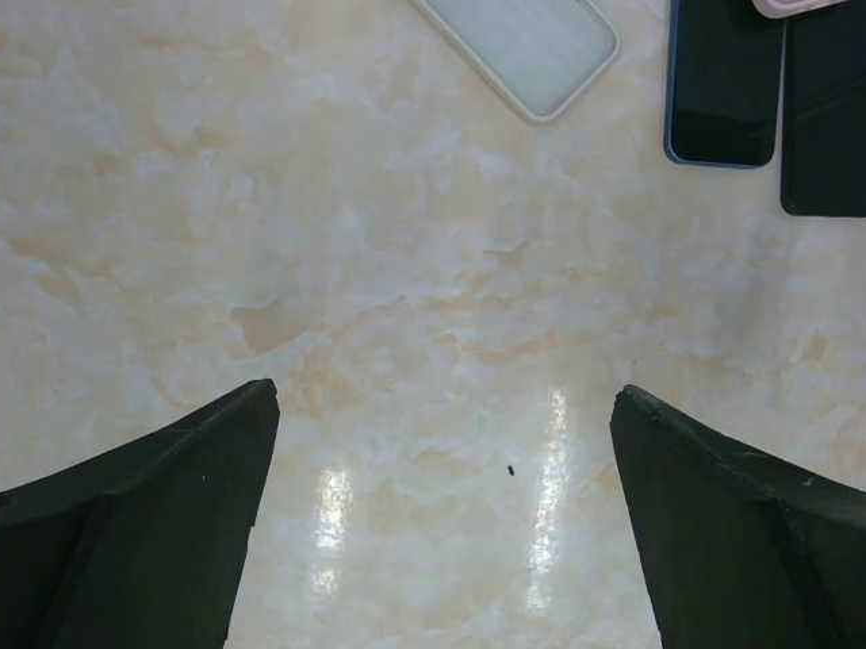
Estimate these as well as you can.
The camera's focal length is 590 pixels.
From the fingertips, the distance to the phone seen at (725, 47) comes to 33.4 centimeters.
